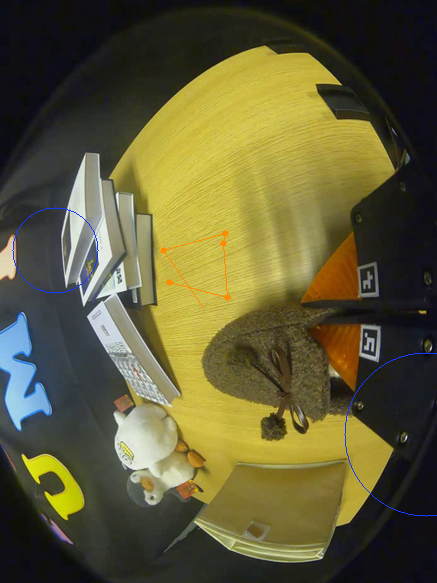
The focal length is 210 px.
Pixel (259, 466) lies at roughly 286 mm from the camera.
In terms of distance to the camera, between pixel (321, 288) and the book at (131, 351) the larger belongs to the book at (131, 351).
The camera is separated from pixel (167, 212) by 311 mm.
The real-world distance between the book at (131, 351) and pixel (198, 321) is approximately 151 mm.
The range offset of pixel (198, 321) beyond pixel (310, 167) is 129 mm.
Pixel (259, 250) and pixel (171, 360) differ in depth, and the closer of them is pixel (259, 250).
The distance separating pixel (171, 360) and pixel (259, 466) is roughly 296 mm.
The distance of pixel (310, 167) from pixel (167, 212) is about 249 mm.
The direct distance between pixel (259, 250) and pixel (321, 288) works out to 139 mm.
